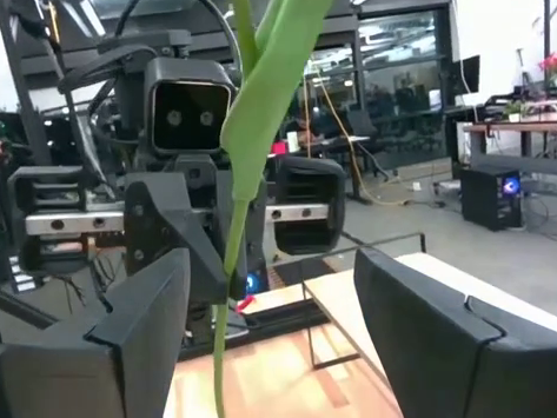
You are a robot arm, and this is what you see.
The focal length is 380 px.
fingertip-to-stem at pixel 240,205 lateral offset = Left by 1.2 centimeters.
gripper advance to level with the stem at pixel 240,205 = 2.4 centimeters.
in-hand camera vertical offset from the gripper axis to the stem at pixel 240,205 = Up by 1.0 centimeters.
